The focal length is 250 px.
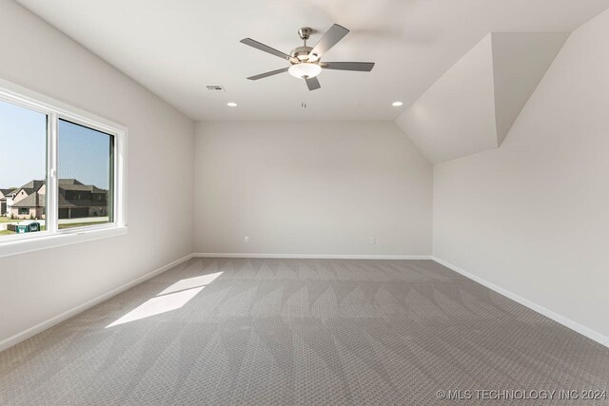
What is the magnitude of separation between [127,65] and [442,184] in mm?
5454

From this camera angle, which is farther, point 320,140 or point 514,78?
point 320,140

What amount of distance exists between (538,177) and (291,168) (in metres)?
3.88

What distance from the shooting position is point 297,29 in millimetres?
2404

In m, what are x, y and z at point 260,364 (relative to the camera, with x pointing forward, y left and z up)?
(1.95, 0.34, -1.26)

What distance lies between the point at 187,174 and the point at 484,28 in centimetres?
501

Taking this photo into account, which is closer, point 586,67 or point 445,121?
point 586,67

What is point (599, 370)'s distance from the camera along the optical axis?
1915mm

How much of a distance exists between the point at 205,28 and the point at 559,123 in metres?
3.73

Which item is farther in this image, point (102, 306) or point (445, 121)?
point (445, 121)

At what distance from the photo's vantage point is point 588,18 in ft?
7.33

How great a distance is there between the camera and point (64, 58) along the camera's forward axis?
2.53 meters

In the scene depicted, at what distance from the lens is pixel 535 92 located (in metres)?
2.82

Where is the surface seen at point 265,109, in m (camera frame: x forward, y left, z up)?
(4.59, 0.71, 1.71)

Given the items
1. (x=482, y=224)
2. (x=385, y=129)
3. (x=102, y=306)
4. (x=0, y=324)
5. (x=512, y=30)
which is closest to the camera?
(x=0, y=324)

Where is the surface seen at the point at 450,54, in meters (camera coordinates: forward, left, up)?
(2.84, -1.65, 1.68)

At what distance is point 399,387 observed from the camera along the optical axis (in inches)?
68.7

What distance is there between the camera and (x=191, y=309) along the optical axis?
287cm

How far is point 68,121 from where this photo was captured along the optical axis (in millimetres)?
2742

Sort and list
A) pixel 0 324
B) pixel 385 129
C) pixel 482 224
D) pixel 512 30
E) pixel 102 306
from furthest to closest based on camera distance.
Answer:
pixel 385 129 → pixel 482 224 → pixel 102 306 → pixel 512 30 → pixel 0 324

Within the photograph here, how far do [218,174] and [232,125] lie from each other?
1.08 m

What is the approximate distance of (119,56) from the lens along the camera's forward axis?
2881 millimetres

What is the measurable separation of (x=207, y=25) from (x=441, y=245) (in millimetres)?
5186
